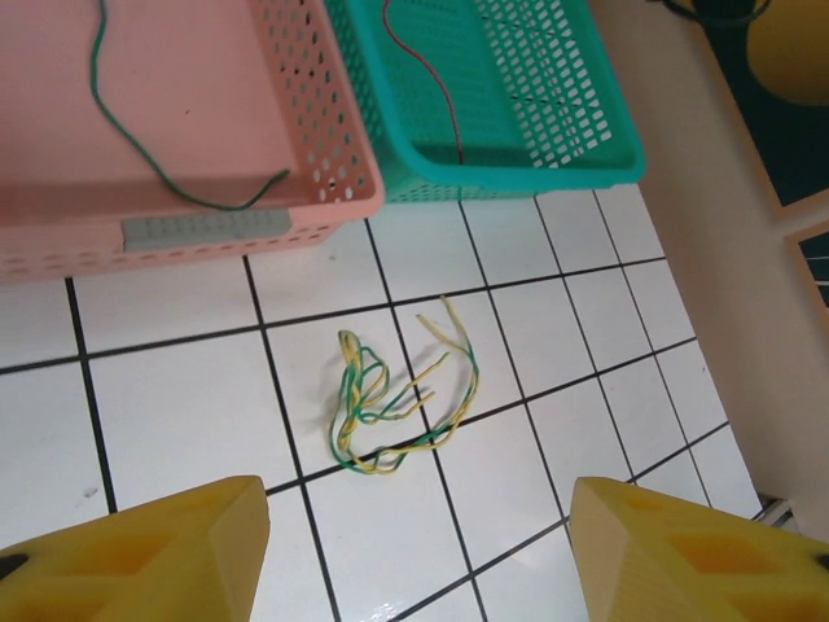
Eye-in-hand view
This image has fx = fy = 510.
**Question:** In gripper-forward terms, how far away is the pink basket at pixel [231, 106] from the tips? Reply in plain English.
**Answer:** About 12.6 in.

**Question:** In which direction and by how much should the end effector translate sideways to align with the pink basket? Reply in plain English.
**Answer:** It comes to 5.2 in left.

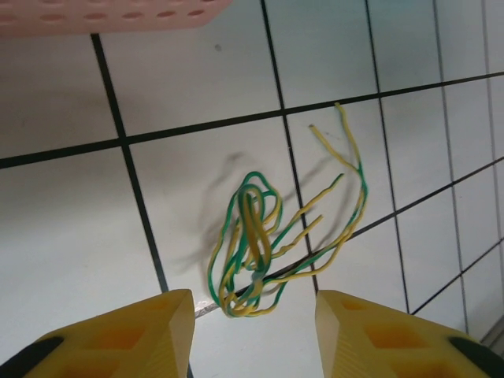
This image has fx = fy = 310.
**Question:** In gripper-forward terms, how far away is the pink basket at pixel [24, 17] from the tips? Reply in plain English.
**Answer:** About 2.1 in.

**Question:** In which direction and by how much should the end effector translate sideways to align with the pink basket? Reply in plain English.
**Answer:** It comes to 3.2 in left.

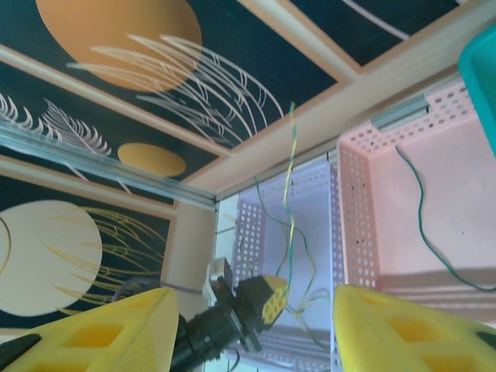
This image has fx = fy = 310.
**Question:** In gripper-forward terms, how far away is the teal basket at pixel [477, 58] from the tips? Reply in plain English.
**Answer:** About 12.8 in.

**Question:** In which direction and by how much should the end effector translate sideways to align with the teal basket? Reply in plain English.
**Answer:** It comes to 10.6 in right.

